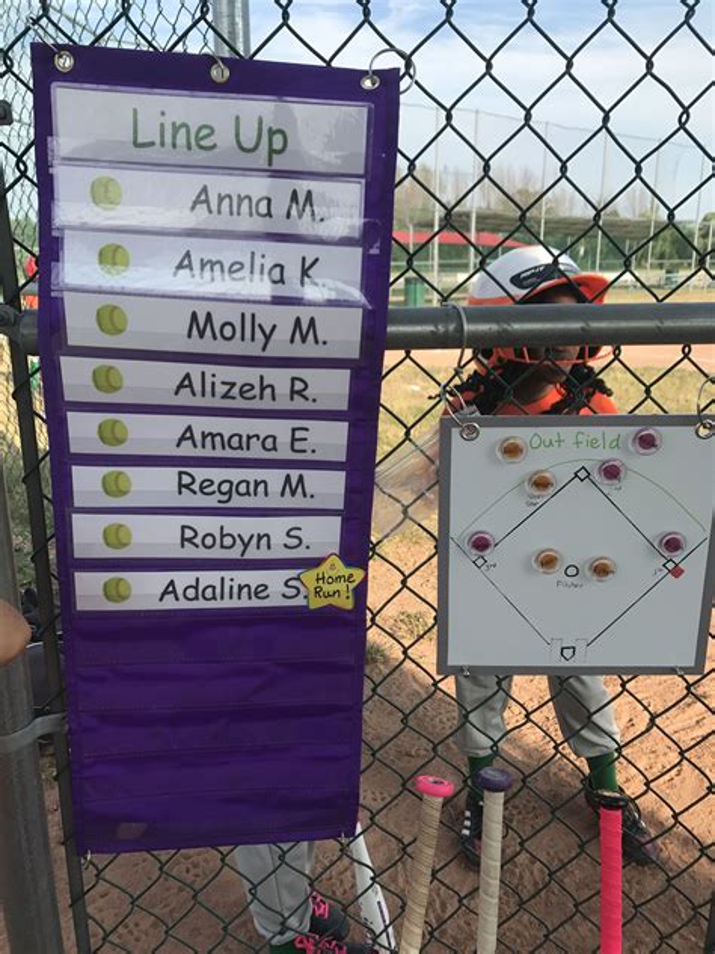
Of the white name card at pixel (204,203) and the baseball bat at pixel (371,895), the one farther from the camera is the baseball bat.
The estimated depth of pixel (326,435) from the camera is 106.8 cm.
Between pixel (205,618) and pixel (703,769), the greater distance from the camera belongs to pixel (703,769).
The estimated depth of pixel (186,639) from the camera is 109.9 cm.
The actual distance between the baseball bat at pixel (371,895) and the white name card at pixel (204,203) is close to 80.2 cm.
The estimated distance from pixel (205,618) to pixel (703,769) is 109.3 cm.
